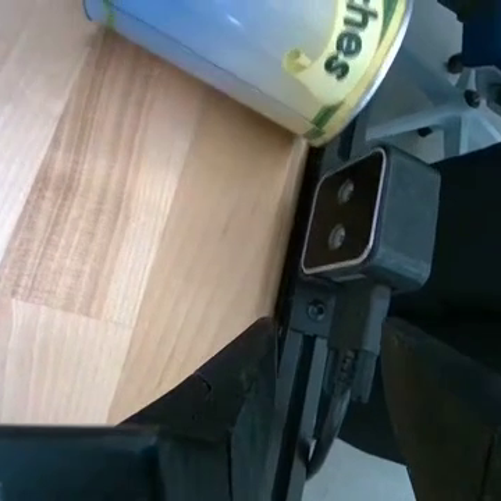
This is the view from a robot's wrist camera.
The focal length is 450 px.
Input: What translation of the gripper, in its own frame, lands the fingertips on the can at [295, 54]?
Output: Left: 7 millimetres; up: 67 millimetres; forward: 67 millimetres
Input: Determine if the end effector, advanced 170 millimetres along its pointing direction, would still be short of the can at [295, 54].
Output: No
